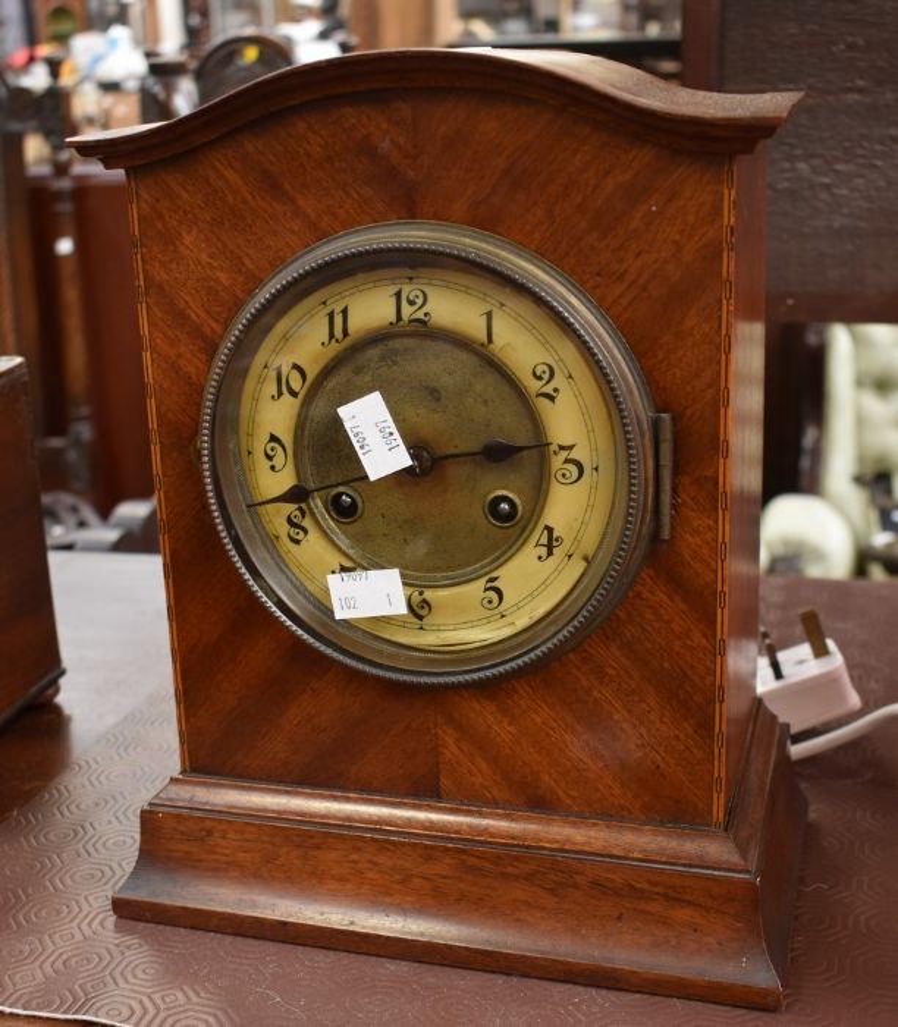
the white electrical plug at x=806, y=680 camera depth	89 centimeters.
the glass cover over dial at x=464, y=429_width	16 centimeters.
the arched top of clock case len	23 centimeters.
